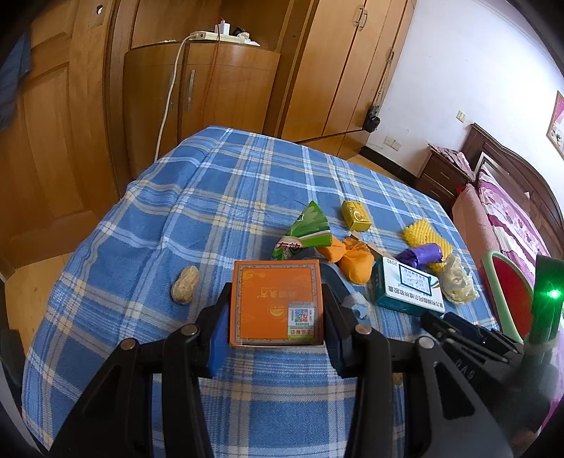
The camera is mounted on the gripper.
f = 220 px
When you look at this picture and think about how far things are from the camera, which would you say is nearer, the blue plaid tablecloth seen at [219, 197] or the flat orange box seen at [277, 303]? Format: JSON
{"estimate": "flat orange box"}
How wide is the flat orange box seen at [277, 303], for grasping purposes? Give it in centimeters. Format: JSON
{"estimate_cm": 4.3}
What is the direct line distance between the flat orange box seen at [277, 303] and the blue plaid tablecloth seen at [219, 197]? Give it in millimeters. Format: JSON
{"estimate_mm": 171}
